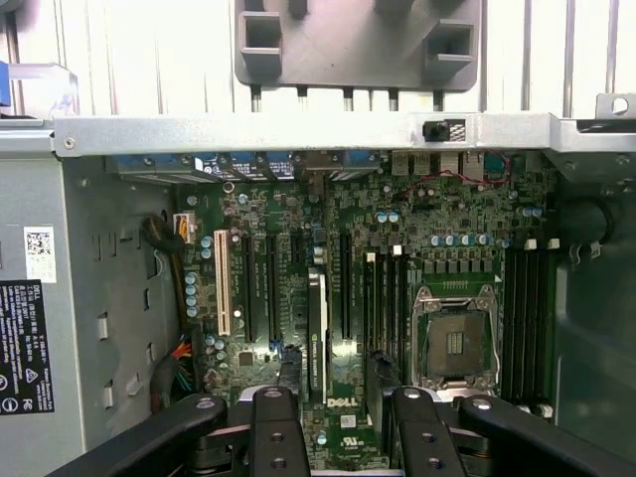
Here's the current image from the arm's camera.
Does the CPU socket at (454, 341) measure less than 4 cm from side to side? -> no
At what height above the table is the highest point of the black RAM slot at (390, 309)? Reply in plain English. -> Its top is 2.3 cm up.
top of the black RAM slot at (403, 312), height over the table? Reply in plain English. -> Its top is 2.2 cm up.
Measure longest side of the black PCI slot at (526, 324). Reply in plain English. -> around 13.6 cm
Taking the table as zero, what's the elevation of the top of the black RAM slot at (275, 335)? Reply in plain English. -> It reaches 2.3 cm.
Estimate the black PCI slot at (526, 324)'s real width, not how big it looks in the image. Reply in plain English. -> I'd say 3.9 cm.
